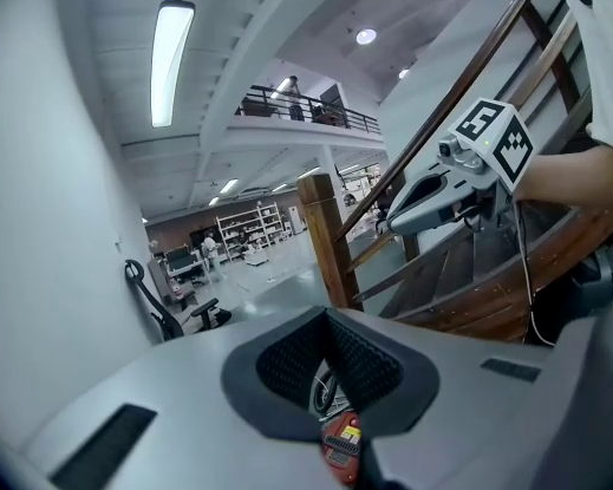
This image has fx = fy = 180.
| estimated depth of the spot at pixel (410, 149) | 0.6 m. |
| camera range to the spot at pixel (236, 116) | 2.3 m. |
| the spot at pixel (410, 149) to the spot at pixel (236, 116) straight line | 2.9 m. |
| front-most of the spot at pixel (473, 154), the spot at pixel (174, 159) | The spot at pixel (473, 154). |
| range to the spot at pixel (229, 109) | 1.6 m. |
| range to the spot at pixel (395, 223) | 0.2 m. |
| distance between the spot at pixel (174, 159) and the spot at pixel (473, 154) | 3.9 m. |
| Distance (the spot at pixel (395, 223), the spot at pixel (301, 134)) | 3.7 m. |
